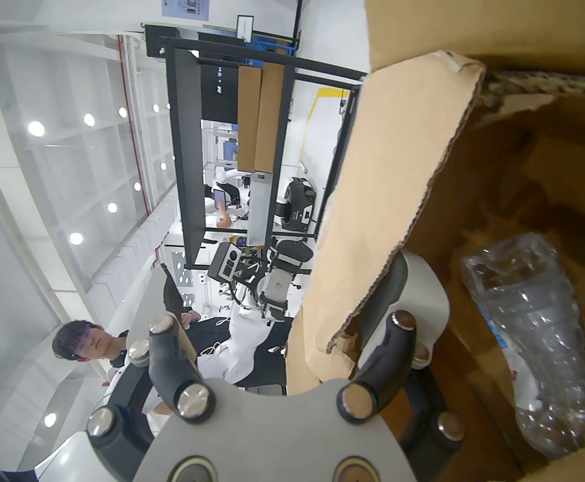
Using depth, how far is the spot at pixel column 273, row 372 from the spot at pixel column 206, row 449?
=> Roughly 95.5 centimeters
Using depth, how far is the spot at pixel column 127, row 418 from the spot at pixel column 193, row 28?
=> Roughly 429.6 centimeters
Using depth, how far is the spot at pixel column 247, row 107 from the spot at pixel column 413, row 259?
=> Roughly 69.8 centimeters
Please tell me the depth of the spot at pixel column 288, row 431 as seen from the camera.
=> Roughly 5.4 centimeters
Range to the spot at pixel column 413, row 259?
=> Roughly 9.1 centimeters
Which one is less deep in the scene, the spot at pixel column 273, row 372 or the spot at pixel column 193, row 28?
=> The spot at pixel column 273, row 372
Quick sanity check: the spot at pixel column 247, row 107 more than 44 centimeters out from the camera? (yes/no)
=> Yes
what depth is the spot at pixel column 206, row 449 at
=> Roughly 5.2 centimeters
